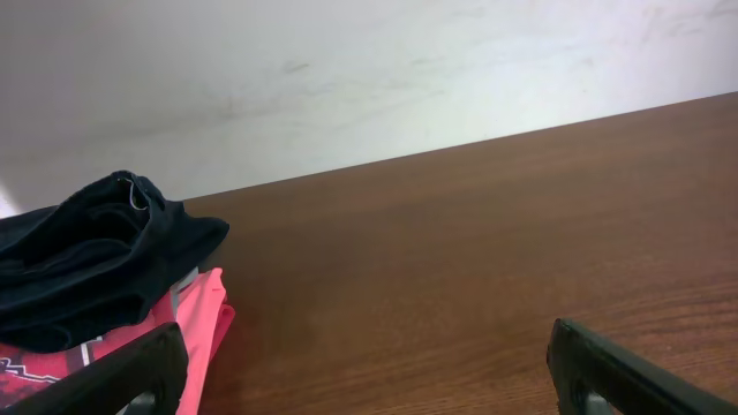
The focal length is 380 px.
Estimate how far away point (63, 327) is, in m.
0.194
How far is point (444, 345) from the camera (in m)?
0.293
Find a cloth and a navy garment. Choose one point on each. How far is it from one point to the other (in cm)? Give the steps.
Cloth: at (205, 316), depth ≈ 32.5 cm
Navy garment: at (98, 251), depth ≈ 22.1 cm
Offset in the image plane ≈ 7.1 cm
Depth offset = 32.5 − 22.1 = 10.4 cm
Total distance = √(offset in the image plane² + depth offset²) = √(7.1² + 10.4²) = 12.6 cm
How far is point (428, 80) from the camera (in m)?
0.578
